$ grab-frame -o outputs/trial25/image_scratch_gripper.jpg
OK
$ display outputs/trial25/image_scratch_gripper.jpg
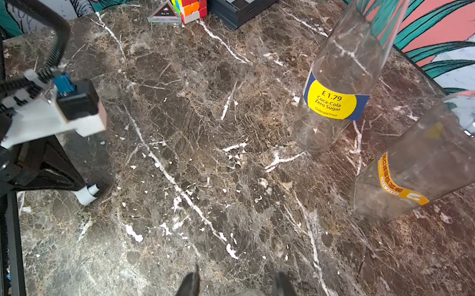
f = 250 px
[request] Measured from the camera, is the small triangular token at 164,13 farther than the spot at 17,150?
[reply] yes
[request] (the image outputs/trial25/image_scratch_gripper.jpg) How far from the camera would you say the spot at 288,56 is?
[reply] The depth at the spot at 288,56 is 0.488 m.
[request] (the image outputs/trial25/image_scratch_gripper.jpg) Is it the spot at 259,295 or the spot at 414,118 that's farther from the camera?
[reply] Of the spot at 259,295 and the spot at 414,118, the one with the larger depth is the spot at 414,118.
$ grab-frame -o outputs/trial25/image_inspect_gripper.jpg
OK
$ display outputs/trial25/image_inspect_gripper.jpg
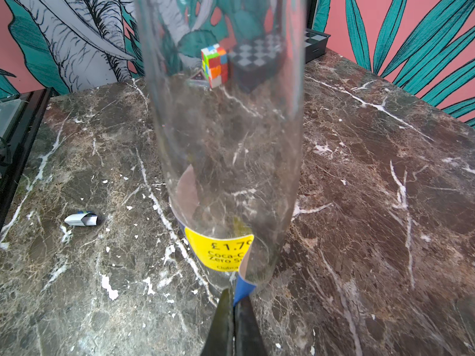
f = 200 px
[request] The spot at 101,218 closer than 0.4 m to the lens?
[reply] yes
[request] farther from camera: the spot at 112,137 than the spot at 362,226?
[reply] yes
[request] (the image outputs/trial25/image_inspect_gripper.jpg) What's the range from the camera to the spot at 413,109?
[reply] The spot at 413,109 lies at roughly 0.369 m from the camera.
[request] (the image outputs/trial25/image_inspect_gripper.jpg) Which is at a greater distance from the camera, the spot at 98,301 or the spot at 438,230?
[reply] Between the spot at 438,230 and the spot at 98,301, the one that lies farther from the camera is the spot at 438,230.
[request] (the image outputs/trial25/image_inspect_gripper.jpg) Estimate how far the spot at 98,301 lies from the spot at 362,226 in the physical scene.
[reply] Measured in 3D, the distance from the spot at 362,226 to the spot at 98,301 is 0.299 m.
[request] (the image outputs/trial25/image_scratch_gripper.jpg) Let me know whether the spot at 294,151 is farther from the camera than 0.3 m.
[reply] yes
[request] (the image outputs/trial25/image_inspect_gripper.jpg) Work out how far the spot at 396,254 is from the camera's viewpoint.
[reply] The camera sees the spot at 396,254 at a depth of 0.217 m.
